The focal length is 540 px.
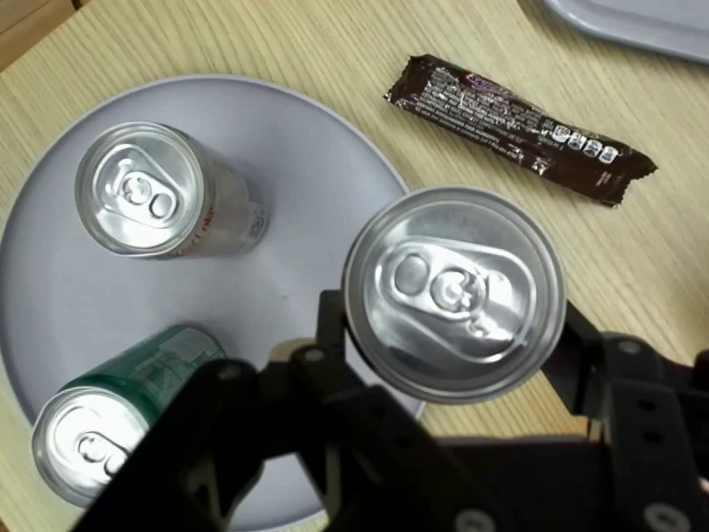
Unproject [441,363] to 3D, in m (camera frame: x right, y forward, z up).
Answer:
(0.022, 0.139, -0.025)

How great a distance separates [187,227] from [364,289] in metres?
0.10

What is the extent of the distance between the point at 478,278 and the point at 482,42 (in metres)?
0.21

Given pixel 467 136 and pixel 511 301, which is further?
pixel 467 136

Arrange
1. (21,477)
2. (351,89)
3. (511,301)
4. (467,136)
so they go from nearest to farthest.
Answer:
(511,301) → (467,136) → (351,89) → (21,477)

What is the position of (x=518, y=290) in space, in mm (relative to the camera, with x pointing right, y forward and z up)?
(42, 140, -6)

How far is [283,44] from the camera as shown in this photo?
1.007 ft

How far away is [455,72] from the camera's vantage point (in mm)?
274

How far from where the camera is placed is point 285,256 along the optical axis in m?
0.31

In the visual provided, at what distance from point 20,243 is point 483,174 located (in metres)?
0.28

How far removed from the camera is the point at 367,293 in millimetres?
142

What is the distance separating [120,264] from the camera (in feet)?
1.05

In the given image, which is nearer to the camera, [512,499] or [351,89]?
[512,499]

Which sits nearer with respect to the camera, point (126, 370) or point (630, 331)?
point (126, 370)

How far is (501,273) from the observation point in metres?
0.14

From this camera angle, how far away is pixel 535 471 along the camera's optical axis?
92 mm

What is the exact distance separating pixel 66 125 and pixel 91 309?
0.11m

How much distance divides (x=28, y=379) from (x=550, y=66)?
0.36m

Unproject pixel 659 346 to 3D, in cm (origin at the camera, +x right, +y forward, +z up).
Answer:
(16.7, 30.2, -4.4)

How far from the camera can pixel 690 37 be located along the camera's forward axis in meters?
0.29

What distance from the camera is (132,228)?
0.21 meters

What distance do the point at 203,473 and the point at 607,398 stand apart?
7.5cm

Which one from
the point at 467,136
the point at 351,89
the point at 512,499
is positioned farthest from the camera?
the point at 351,89
